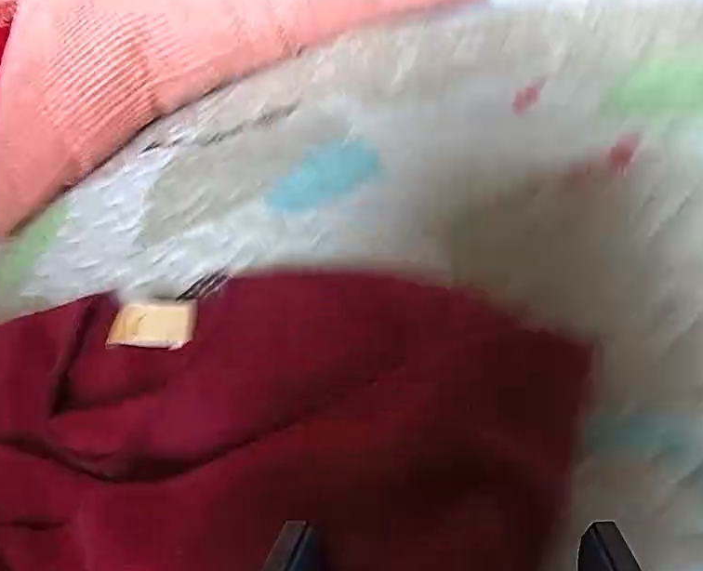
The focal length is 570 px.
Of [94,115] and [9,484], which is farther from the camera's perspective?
[94,115]

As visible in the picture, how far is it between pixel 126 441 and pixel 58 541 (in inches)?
1.68

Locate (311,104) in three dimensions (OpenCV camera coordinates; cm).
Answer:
(-2.5, -10.4, 31.7)

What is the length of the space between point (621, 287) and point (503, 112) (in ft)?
0.396

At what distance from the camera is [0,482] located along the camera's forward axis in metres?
0.189

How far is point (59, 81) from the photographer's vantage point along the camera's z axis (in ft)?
1.131

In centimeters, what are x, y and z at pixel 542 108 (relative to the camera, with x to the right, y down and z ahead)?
(8.4, -8.5, 24.7)

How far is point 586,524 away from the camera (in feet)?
0.416

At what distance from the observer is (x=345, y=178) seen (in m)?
0.257

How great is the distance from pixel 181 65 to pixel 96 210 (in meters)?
0.115

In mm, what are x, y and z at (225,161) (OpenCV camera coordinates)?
(-70, -69, 307)

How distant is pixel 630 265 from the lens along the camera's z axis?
17.0cm

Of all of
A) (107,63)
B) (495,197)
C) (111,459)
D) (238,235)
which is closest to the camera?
(111,459)

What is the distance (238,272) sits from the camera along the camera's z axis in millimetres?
241

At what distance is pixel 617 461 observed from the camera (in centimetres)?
13.5

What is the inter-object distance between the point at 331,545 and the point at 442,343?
0.211 ft

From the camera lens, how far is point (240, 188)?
283 millimetres

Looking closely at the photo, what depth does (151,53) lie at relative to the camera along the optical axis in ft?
1.152

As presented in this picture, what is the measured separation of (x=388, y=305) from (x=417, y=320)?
0.012 m

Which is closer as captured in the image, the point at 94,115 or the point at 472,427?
the point at 472,427

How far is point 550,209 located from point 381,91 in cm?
14.4

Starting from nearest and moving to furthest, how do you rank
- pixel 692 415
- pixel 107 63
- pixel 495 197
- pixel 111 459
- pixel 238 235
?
pixel 692 415
pixel 111 459
pixel 495 197
pixel 238 235
pixel 107 63

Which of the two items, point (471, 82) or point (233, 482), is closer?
point (233, 482)
